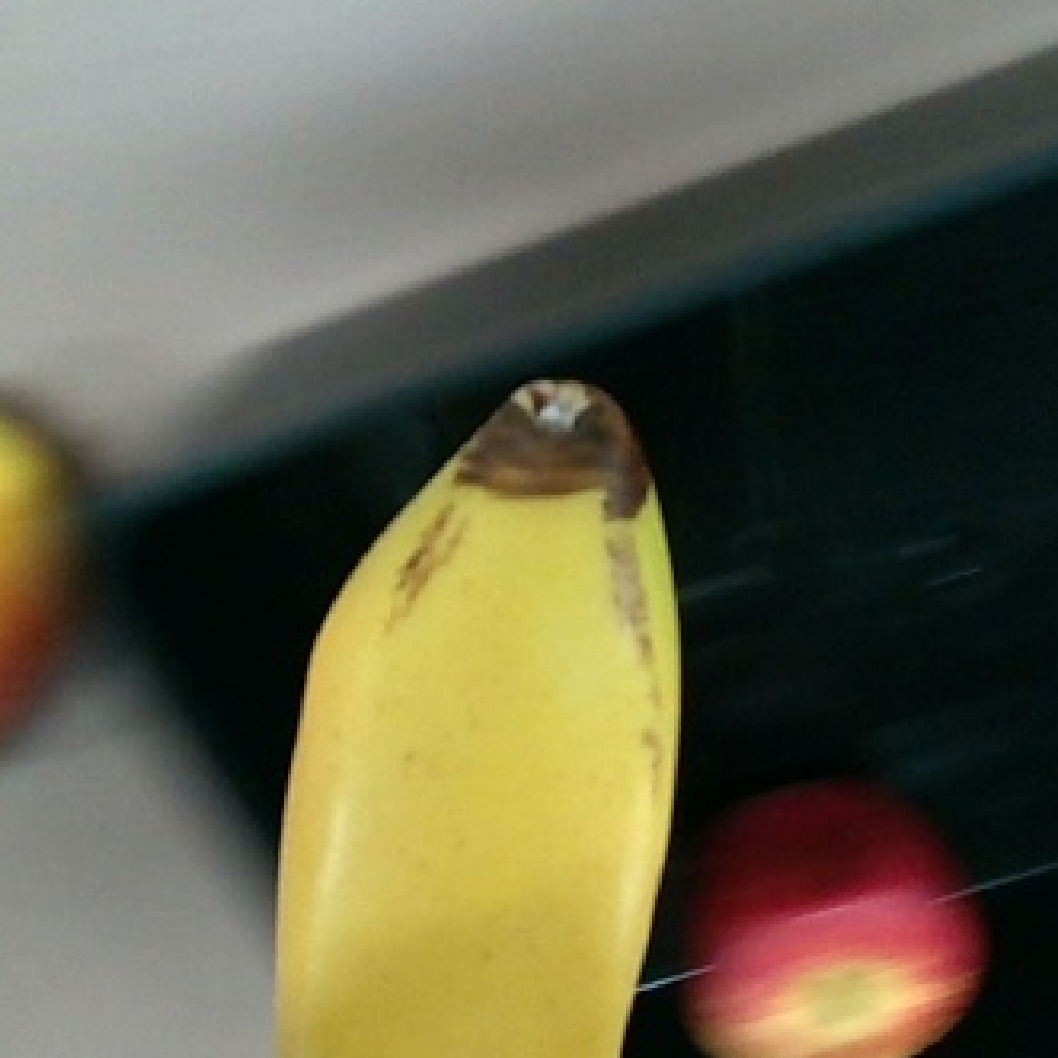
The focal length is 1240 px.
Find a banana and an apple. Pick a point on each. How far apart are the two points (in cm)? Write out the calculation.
Banana: pixel (481, 781), depth ≈ 11.7 cm
Apple: pixel (835, 941), depth ≈ 29.8 cm
Difference in the image plane ≈ 9.4 cm
Depth difference = 29.8 - 11.7 = 18.1 cm
Straight-line distance = √(difference in the image plane² + depth difference²) = √(9.4² + 18.1²) = 20.4 cm
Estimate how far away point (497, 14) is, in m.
0.245
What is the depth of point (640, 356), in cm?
28.2
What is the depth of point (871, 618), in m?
0.322
